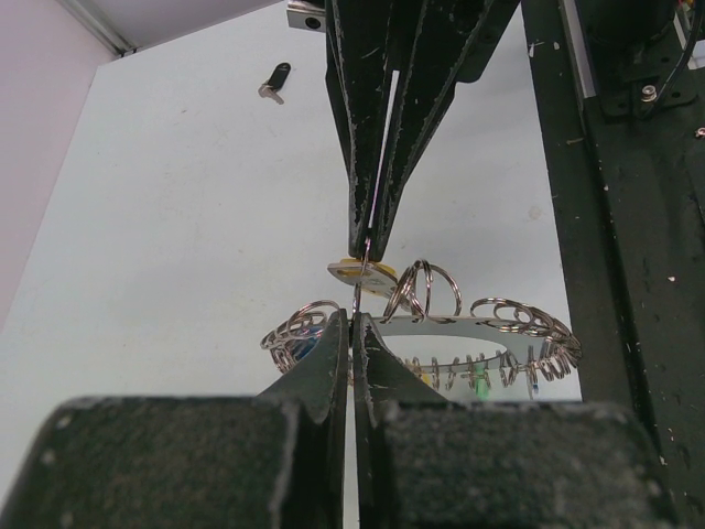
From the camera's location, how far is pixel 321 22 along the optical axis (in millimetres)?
169

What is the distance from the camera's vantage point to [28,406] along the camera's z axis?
1.696 feet

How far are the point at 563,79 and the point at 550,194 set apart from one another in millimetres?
135

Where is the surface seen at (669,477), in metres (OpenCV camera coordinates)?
(0.206, 0.138, 0.280)

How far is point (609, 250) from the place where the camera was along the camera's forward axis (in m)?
0.353

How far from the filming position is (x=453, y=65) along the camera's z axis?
0.407ft

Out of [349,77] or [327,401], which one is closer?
[327,401]

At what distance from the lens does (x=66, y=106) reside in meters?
0.711

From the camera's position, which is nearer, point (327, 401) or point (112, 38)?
point (327, 401)

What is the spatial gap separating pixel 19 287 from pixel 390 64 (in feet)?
2.285

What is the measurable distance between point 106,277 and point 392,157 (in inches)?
21.23

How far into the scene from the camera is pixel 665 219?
33.9 centimetres

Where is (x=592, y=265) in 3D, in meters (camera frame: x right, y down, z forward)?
(0.195, -0.002, 0.354)

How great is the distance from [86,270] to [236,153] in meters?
0.257

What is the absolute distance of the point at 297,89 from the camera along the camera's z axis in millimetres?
560

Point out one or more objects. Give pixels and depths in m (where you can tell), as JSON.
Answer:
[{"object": "yellow key", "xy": [357, 276]}, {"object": "keyring", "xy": [485, 325]}, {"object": "table", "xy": [187, 243], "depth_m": 0.527}]

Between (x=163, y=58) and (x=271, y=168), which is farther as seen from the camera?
(x=163, y=58)

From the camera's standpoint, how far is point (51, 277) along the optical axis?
0.595 meters
